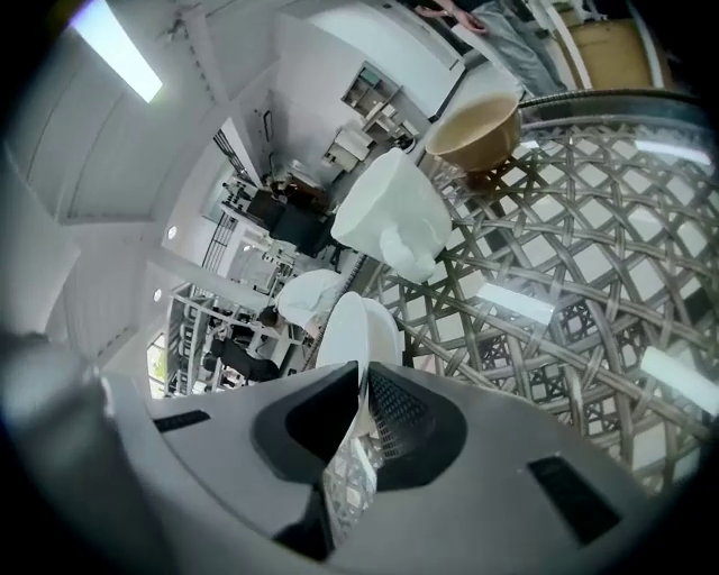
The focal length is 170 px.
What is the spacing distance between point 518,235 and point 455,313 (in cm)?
8.4

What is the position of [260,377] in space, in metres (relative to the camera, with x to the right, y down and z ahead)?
(-1.155, 1.104, 1.576)

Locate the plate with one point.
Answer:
[360, 327]

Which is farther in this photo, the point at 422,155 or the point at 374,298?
the point at 422,155

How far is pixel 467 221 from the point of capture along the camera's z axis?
154mm

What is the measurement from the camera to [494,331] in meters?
0.100

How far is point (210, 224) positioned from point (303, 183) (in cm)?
589.1

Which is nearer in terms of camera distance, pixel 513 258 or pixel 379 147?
pixel 513 258

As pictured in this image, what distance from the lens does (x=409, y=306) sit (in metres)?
0.175

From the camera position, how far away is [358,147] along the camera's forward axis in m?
2.876

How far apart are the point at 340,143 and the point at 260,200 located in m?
5.170

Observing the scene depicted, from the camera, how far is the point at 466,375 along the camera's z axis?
10.3 cm

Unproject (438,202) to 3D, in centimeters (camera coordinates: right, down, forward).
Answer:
(6.6, -6.8, 13.4)

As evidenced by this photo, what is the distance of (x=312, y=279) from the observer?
1348mm

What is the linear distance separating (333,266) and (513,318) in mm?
2467

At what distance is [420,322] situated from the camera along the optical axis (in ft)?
0.510

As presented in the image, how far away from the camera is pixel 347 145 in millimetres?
2832

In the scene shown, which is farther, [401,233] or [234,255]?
[234,255]
